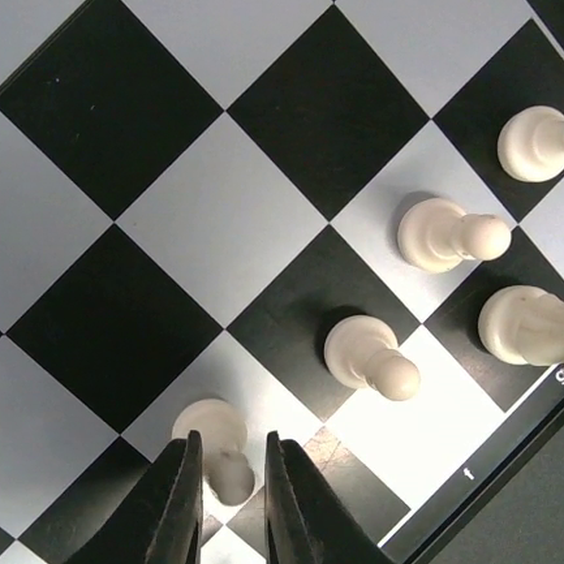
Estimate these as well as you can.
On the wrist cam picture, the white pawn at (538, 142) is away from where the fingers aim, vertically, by 5.3 centimetres up.
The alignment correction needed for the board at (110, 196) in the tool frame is 2.5 centimetres left and 4.4 centimetres up.
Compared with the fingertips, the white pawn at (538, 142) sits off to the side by 6.2 centimetres right.
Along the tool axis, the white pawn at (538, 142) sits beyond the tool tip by 3.6 centimetres.
